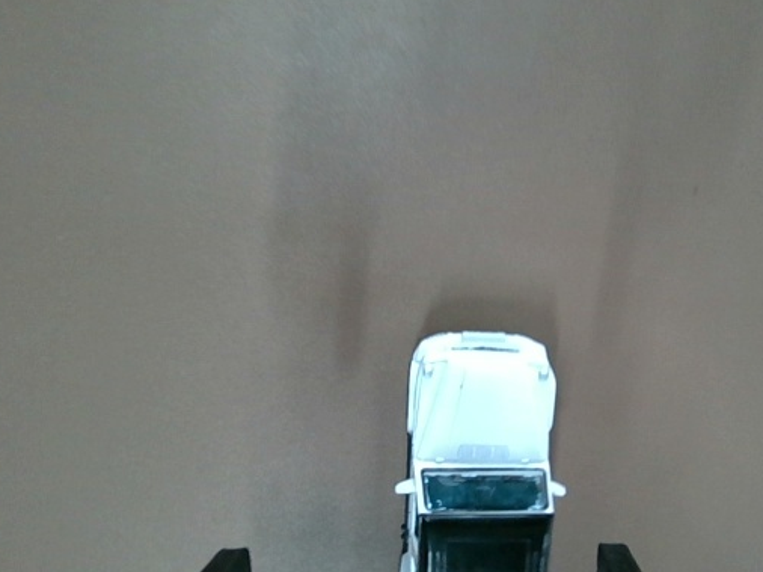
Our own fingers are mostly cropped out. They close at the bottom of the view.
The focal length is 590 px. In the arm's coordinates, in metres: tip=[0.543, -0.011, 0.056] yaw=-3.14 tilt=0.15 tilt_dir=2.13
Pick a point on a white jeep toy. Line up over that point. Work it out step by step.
White jeep toy: at (481, 480)
Going straight down, the gripper lands at: (426, 523)
Error right in the picture ≈ 0.018 m
Error up in the picture ≈ 0.008 m
Picture right, in the arm's axes = (cos(yaw), sin(yaw)) = (cos(-3.14), sin(-3.14)) = (-1.000, -0.002)
Picture up, in the arm's axes = (-sin(yaw), cos(yaw)) = (0.002, -1.000)
Move = error right * picture right + error up * picture up = 0.018 * (-1.000, -0.002) + 0.008 * (0.002, -1.000) = (-0.018, -0.008) m
Target = tip + move = (0.543, -0.011) + (-0.018, -0.008) = (0.525, -0.019) m
Distance to move = sqrt((-0.018)^2 + (-0.008)^2) = 0.01970 m
Already lined up (within 0.02 m)? 0.01970 < 0.02, so yes
